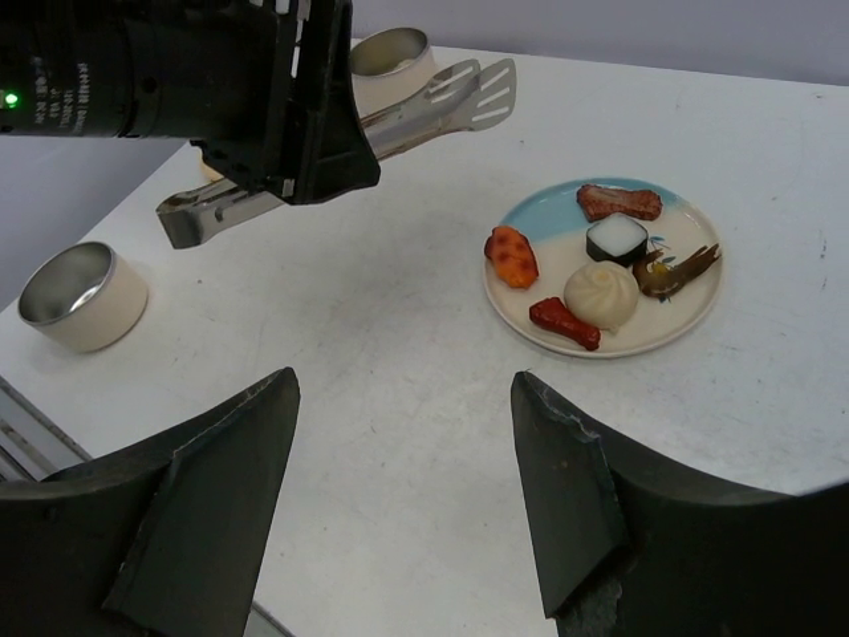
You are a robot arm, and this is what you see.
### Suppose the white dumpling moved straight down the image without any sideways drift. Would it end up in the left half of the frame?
no

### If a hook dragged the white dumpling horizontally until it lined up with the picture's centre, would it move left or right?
left

